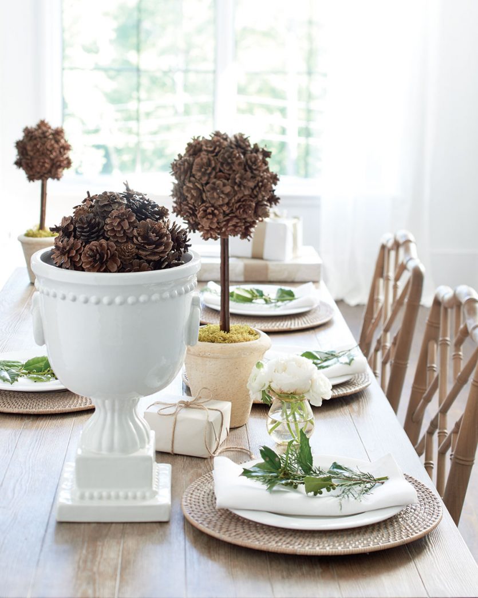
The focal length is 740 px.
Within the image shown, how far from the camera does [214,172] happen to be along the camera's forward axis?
3.72 feet

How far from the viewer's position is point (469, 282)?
15.9 feet

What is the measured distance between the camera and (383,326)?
7.01 feet

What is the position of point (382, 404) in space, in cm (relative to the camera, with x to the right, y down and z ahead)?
(26, 19, 132)

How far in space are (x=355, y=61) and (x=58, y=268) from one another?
3.96 m

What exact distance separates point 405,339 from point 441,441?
423 millimetres

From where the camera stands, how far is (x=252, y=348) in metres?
1.19

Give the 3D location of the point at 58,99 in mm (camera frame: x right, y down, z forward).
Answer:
(-1140, -1253, 4652)

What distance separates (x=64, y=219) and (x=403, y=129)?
402 cm

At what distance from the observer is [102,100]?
4.69 metres

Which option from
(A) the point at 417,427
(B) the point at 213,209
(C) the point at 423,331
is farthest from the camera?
(C) the point at 423,331

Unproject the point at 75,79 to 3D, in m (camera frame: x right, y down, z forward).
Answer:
(-1.03, -1.38, 4.66)

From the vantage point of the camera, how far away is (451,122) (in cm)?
466

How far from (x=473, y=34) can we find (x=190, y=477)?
425 centimetres

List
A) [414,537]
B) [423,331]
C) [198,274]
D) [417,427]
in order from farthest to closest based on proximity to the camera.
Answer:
[423,331] → [198,274] → [417,427] → [414,537]

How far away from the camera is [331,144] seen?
4551 mm

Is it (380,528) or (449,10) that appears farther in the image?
(449,10)

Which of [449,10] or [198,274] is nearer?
[198,274]

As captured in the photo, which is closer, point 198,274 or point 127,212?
point 127,212

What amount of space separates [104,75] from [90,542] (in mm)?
4214

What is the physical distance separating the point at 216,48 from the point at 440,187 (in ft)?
5.49

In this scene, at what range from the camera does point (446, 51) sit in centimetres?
456

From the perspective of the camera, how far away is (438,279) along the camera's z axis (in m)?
4.88
